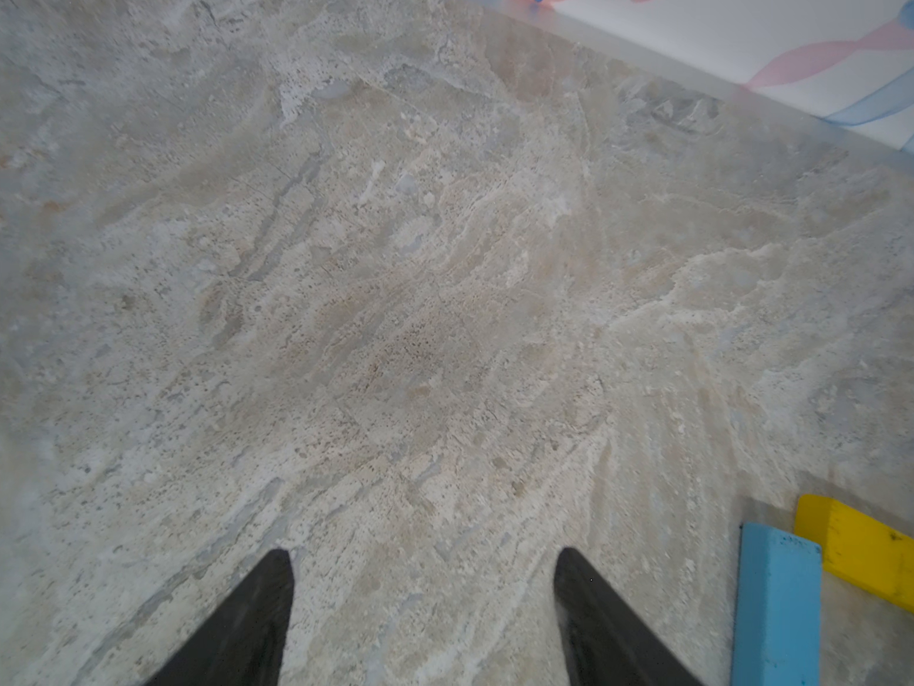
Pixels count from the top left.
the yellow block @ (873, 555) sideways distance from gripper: Right 8.5 inches.
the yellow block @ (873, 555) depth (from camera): 7.4 inches.
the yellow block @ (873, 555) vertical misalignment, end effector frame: Down 3.3 inches.
